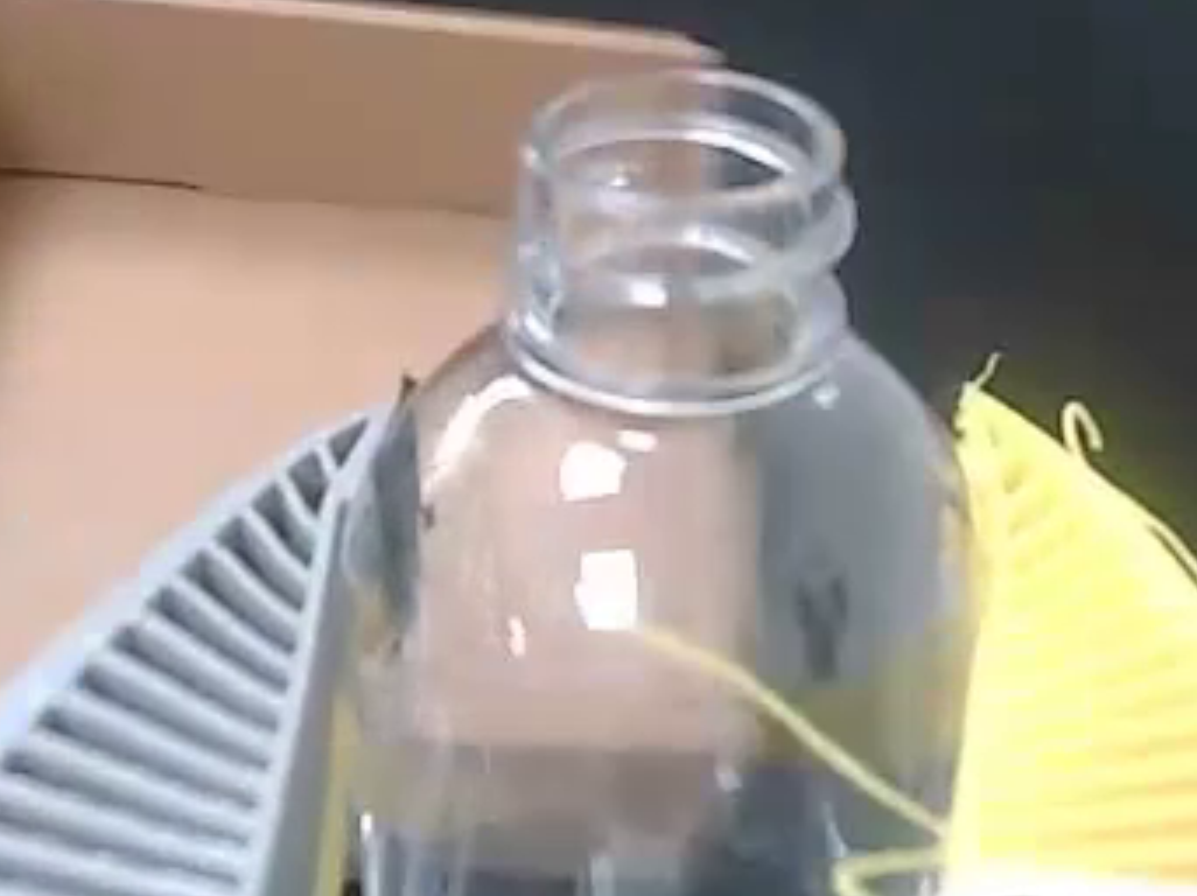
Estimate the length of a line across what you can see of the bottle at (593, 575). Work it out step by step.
Actual size ≈ 4.1 cm
Edges: (351, 575), (964, 575)
Size in the image = 964 - 351 = 613 px
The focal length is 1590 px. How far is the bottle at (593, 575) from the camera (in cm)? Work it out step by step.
Distance = focal length × actual size / size in the image = 1590 × 4.1 / 613 = 10.6 cm
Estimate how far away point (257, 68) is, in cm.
33.1
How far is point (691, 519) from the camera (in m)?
0.10
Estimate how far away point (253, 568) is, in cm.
10.7
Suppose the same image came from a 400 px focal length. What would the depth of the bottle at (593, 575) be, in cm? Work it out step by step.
Distance = focal length × actual size / size in the image = 400 × 4.1 / 613 = 2.7 cm
